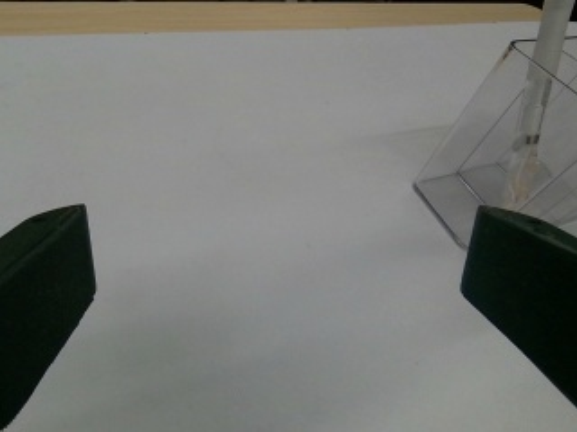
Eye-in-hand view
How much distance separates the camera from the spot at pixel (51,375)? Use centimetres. 15
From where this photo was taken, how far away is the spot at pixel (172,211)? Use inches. 9
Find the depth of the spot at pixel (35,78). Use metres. 0.26
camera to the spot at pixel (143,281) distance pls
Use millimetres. 187
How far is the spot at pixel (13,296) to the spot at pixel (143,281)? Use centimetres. 13
